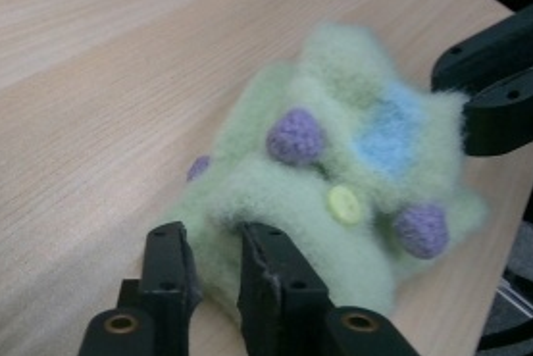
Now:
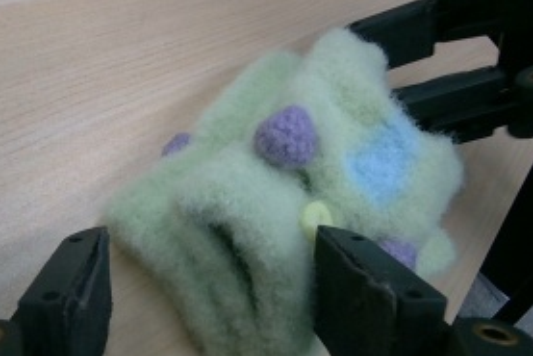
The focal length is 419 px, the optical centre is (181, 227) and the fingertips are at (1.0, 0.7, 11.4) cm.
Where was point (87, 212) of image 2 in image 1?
[131, 242]
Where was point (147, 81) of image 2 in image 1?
[161, 115]
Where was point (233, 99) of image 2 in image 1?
[240, 116]
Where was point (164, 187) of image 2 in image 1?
[195, 207]
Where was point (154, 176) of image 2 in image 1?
[185, 199]
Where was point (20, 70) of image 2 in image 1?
[51, 129]
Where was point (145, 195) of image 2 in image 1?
[180, 218]
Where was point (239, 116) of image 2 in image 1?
[249, 130]
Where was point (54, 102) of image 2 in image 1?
[85, 151]
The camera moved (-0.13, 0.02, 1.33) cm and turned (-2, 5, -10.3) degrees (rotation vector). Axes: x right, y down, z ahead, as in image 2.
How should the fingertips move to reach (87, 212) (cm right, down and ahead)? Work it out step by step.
In image 1: (131, 242)
Lens distortion: small
Without the rotation = (131, 242) rotated by (2, -5, 10.3) degrees = (93, 215)
Shift in x = 93 - 87 = 6 px, too small to triangulate
Depth ≈ 12.0 cm
Right of the camera = (x - centre x) * depth / focal length = (87 - 181) * 12.0 / 419 = -2.7 cm
Down from the camera = (y - centre y) * depth / focal length = (212 - 227) * 12.0 / 419 = -0.4 cm
From the fingertips = (right, down, depth) - fingertips = (-2.7, -0.4, 12.0) - (1.0, 0.7, 11.4) = (-3.7, -1.1, 0.6) cm
Would the fingertips close on that exact spot? maybe
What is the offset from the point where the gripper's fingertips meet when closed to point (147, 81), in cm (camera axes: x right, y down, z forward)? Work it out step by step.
In image 1: (161, 115)
Lens distortion: small
Without the rotation = (161, 115) rotated by (2, -5, 10.3) degrees = (146, 93)
Shift in y = 93 - 81 = 12 px
Pixels from centre = 93 - 227 = -134 px
Depth = (focal length * move down - pixels from centre * move ahead) / shift = (419 * 0.02 - (-134) * 1.33) / 12 = (8.38 - (-178.22)) / 12 = 186.6 / 12 = 15.5 cm
Right of the camera = (x - centre x) * depth / focal length = (147 - 181) * 15.5 / 419 = -1.3 cm
Down from the camera = (y - centre y) * depth / focal length = (81 - 227) * 15.5 / 419 = -5.4 cm
From the fingertips = (right, down, depth) - fingertips = (-1.3, -5.4, 15.5) - (1.0, 0.7, 11.4) = (-2.3, -6.1, 4.1) cm
Would the fingertips close on that exact spot? no
